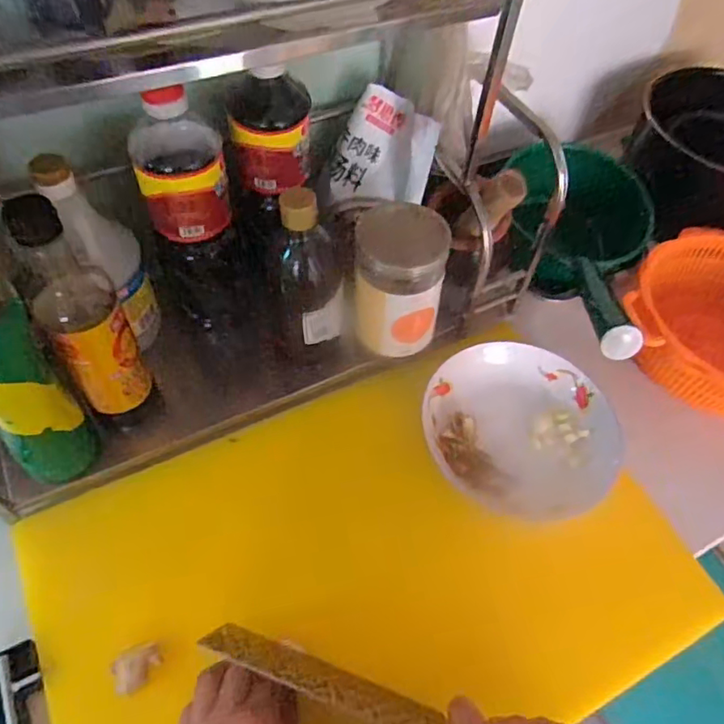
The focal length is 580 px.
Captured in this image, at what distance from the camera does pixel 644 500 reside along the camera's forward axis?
546 millimetres

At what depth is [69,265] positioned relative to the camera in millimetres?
410

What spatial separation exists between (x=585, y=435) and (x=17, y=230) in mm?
520

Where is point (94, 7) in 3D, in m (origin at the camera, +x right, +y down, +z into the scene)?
(-0.142, -0.188, 0.306)

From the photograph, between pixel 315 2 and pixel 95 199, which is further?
pixel 95 199

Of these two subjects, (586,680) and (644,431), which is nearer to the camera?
(586,680)

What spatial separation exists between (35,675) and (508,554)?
17.44 inches

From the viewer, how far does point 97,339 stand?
456 mm

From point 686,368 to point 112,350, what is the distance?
54.9 cm

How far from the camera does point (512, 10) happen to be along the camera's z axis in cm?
42.3

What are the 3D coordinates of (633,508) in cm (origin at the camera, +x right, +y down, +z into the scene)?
(25.9, 14.0, 55.0)

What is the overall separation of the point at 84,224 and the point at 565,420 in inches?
18.76

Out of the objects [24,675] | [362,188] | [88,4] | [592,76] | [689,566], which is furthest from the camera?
[592,76]

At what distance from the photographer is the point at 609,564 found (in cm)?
56.3

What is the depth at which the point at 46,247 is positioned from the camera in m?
0.40

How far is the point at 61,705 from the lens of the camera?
448 mm

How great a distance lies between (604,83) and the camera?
32.58 inches

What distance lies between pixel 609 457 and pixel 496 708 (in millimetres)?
278

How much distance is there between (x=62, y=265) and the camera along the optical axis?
1.336ft

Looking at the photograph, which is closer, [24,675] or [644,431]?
[24,675]

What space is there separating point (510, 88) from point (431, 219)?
0.19 meters

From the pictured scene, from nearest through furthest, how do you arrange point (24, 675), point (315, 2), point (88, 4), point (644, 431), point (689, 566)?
point (88, 4) → point (315, 2) → point (24, 675) → point (689, 566) → point (644, 431)

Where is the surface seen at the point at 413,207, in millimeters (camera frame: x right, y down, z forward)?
(47, -140, 525)
